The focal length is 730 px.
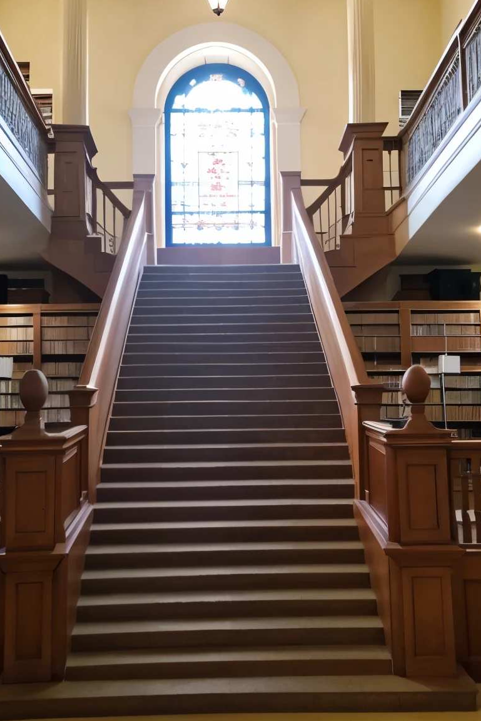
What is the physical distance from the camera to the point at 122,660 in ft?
12.2

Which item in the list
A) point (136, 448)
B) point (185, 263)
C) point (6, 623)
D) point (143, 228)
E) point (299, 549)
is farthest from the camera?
point (185, 263)

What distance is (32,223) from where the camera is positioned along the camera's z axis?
23.1 ft

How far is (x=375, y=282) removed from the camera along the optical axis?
864 cm

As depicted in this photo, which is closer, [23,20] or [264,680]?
[264,680]

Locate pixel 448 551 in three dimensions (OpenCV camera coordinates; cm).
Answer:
(102, 93, 370)

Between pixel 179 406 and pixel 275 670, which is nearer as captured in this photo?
pixel 275 670

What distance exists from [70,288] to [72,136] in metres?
1.87

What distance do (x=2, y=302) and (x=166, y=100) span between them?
4279mm

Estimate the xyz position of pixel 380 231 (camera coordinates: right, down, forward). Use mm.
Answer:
(1517, -1406, 7920)

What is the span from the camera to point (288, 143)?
10.2m

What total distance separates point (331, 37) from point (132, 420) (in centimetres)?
727

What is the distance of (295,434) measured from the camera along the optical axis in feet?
17.5

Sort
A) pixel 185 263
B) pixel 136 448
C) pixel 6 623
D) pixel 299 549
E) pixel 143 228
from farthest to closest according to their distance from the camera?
pixel 185 263 > pixel 143 228 > pixel 136 448 > pixel 299 549 > pixel 6 623

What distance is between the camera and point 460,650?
3839mm

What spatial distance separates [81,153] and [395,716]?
6.19m

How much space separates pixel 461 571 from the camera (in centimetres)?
386

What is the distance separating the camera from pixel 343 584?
4201 mm

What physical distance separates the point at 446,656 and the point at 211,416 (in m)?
2.46

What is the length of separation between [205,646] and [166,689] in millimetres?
356

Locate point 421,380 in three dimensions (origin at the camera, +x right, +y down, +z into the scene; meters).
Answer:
(0.91, 0.10, 3.75)

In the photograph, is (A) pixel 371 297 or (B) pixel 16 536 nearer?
(B) pixel 16 536

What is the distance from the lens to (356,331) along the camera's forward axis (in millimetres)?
7745
